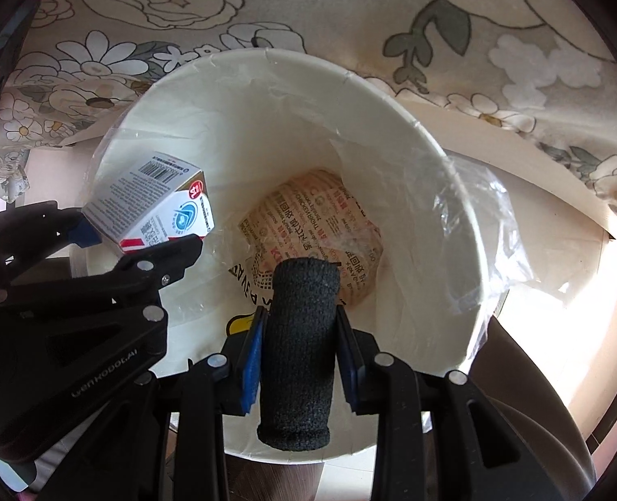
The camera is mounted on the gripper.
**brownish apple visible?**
No

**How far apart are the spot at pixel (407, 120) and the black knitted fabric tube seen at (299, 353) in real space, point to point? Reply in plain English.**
The spot at pixel (407, 120) and the black knitted fabric tube seen at (299, 353) are 3.9 in apart.

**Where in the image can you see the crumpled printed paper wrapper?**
(322, 227)

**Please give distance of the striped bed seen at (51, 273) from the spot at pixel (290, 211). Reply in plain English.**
No striped bed in view, so I can't say.

